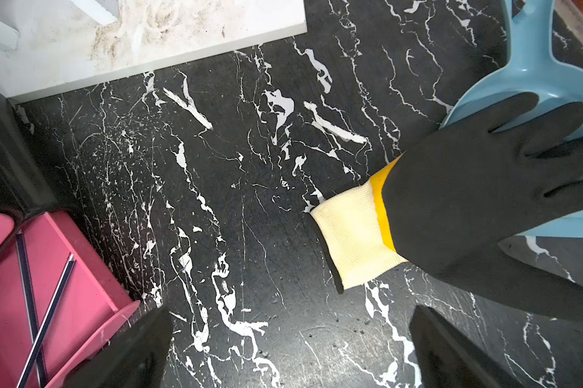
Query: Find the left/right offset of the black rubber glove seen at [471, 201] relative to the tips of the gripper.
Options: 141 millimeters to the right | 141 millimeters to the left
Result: 141 millimeters to the right
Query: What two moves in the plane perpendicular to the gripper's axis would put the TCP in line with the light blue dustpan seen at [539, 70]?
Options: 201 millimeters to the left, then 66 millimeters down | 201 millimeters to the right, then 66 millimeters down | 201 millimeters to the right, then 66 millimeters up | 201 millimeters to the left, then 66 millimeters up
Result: 201 millimeters to the right, then 66 millimeters up
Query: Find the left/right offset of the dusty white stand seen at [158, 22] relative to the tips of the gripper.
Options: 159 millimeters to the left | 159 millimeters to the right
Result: 159 millimeters to the left
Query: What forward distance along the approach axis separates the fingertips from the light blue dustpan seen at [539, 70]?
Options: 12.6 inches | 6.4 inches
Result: 6.4 inches
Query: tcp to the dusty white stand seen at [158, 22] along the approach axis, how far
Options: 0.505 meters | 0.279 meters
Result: 0.279 meters
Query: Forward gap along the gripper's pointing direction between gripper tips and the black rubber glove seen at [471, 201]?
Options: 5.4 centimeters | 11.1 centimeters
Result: 11.1 centimeters
